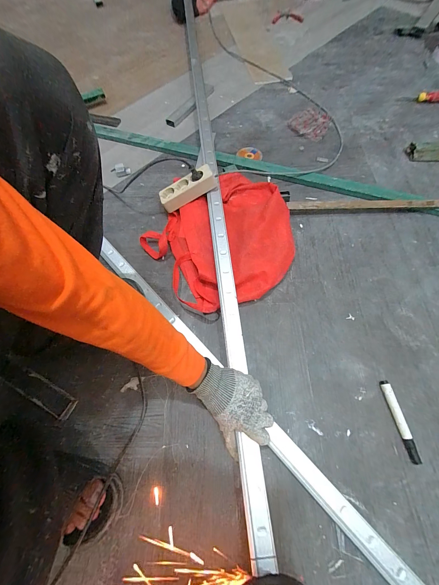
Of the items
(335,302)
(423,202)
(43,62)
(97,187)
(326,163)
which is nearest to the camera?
(43,62)

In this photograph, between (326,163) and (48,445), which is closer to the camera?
(48,445)

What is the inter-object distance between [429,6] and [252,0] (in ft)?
2.983

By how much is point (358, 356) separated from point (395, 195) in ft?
1.545

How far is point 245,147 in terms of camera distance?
0.813 metres

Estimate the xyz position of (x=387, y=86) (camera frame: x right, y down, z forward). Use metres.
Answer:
(0.628, -0.775, 0.927)

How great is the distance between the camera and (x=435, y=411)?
500 mm

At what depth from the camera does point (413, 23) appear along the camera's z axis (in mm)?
1076

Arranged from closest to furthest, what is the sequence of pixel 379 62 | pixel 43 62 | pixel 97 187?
1. pixel 43 62
2. pixel 97 187
3. pixel 379 62

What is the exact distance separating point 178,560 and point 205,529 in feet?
0.240

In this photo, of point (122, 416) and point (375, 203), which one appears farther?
point (375, 203)

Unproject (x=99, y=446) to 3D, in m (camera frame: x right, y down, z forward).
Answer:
(-0.235, 0.301, 0.478)

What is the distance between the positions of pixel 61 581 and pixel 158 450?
21.9 cm

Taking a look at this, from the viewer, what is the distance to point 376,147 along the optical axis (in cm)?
81.7

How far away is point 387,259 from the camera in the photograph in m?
0.640

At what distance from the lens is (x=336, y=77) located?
95.5cm

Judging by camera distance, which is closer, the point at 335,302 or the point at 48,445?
the point at 48,445

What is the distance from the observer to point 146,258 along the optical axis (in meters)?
0.654

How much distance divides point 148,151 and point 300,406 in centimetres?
88.2

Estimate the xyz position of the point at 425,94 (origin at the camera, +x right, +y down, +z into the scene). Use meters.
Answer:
(0.730, -0.708, 0.885)

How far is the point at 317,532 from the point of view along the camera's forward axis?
0.434 metres

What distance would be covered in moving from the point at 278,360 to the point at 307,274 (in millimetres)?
228

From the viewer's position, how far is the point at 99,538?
0.401 metres
